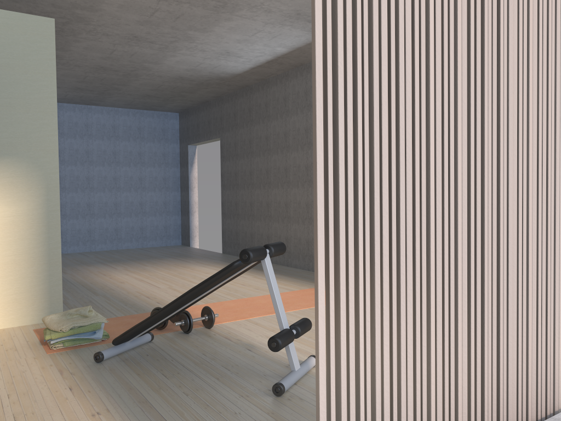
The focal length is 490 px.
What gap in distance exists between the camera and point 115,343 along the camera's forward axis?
3.06m

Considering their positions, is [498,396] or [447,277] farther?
[498,396]

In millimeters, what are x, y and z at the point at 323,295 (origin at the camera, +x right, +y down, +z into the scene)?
(100, 196, 1125)

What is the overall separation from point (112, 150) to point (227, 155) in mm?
2573

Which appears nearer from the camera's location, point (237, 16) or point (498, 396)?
point (498, 396)

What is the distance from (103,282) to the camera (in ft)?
19.3

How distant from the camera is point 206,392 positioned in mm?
2549

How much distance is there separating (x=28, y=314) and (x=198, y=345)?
1.60 metres

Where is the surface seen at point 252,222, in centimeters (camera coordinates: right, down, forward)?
(-44, 20, 775)

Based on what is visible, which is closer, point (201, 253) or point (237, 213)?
point (237, 213)

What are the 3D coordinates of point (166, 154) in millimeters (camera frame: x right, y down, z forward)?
(-2358, -1148, 10030)

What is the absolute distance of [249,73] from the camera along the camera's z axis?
22.7ft

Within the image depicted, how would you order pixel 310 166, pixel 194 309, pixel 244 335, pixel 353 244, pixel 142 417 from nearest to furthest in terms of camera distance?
pixel 353 244
pixel 142 417
pixel 244 335
pixel 194 309
pixel 310 166

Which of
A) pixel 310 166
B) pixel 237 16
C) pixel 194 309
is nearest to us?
pixel 194 309

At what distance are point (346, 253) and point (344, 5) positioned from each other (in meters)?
0.60

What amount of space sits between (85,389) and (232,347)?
0.99m

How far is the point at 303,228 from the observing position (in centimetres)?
661

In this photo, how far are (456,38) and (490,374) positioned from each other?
1011 mm

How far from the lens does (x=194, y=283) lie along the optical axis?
5718 mm

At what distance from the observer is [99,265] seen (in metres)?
7.34

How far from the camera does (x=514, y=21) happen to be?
1536mm

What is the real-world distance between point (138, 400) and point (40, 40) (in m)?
3.05

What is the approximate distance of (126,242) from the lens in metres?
9.61
